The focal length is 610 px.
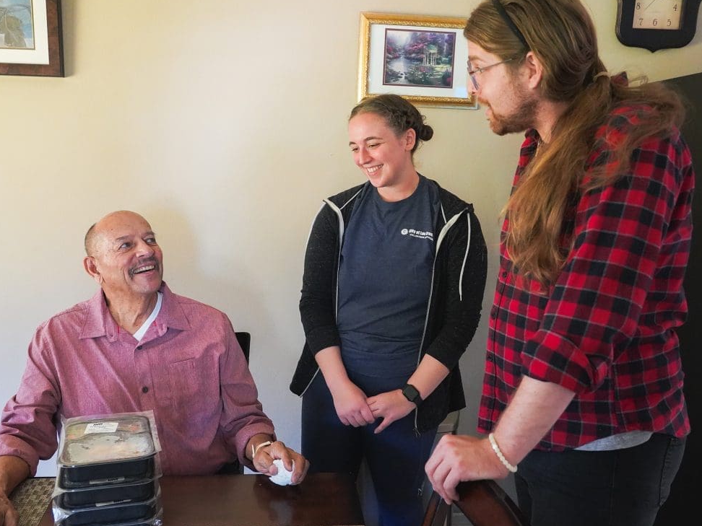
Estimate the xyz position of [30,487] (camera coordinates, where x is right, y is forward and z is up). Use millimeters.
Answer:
(-624, 1180, -438)

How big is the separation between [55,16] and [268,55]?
65 centimetres

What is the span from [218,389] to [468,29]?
41.5 inches

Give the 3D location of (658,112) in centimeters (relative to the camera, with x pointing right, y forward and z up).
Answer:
(43, 84, 21)

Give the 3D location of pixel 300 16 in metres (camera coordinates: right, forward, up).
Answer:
(-0.16, 1.99, 0.81)

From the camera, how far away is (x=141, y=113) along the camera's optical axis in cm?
199

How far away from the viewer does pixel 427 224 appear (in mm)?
1630

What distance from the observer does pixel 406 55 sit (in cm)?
203

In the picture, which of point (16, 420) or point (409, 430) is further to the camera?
point (409, 430)

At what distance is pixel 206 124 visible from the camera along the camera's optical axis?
79.3 inches

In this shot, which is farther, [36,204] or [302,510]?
[36,204]

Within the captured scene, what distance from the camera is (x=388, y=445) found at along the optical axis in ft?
5.33

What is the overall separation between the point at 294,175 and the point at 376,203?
1.58ft

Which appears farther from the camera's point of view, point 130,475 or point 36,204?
point 36,204

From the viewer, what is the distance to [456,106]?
208cm

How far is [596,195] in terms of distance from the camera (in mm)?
823

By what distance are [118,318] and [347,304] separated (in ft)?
1.98

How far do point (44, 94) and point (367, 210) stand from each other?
44.4 inches

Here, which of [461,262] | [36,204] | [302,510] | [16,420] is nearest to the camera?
[302,510]

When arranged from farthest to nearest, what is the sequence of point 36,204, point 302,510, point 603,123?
point 36,204
point 302,510
point 603,123

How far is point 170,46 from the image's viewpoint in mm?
1964

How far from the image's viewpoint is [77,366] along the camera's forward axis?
148 centimetres

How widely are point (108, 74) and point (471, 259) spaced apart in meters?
1.30
